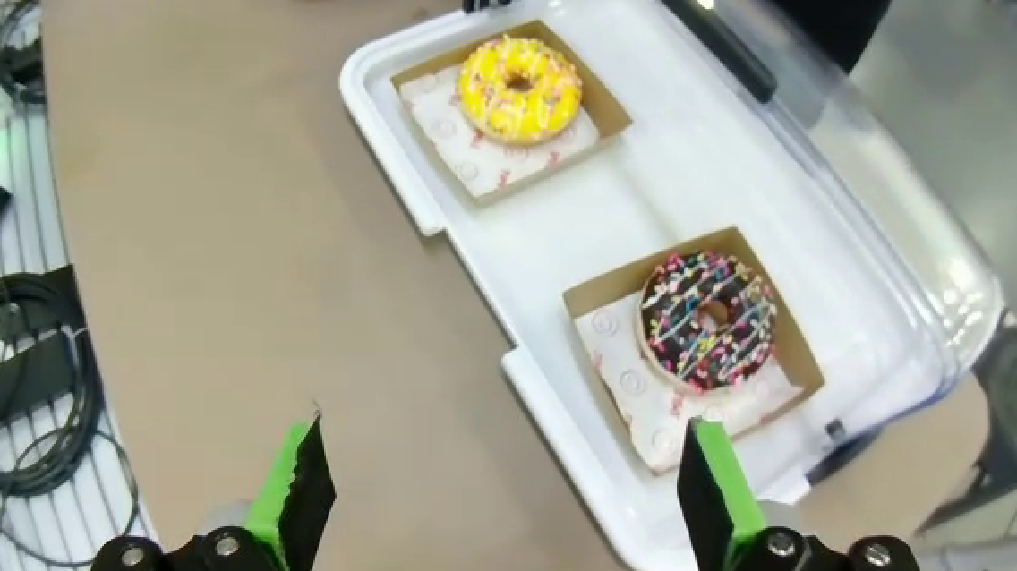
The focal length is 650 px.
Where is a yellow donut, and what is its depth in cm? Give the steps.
Position in the image: (520, 90)
Edges: (461, 90), (581, 90)
Size in pixels = 581 - 461 = 120 px
Real size ≈ 9.2 cm
Depth = focal length · real size / size in pixels = 650 · 9.2 / 120 = 49.8 cm
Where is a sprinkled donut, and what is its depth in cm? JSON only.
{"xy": [695, 289], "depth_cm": 40.6}
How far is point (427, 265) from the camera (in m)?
0.451
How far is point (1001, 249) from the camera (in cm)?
159.5
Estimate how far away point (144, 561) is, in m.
0.085
